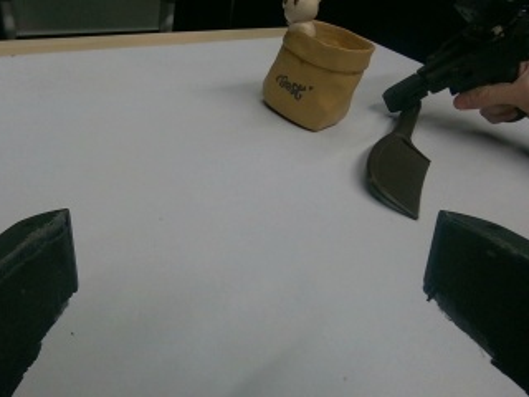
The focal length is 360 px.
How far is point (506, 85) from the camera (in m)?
0.35
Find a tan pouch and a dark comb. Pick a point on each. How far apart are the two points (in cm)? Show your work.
Tan pouch: at (318, 78), depth ≈ 30.4 cm
Dark comb: at (395, 169), depth ≈ 29.3 cm
Gap in the image plane ≈ 9.9 cm
Depth gap = 30.4 − 29.3 = 1.1 cm
Total distance = √(gap in the image plane² + depth gap²) = √(9.9² + 1.1²) = 10.0 cm
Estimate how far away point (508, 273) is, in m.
0.07
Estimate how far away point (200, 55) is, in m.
0.43
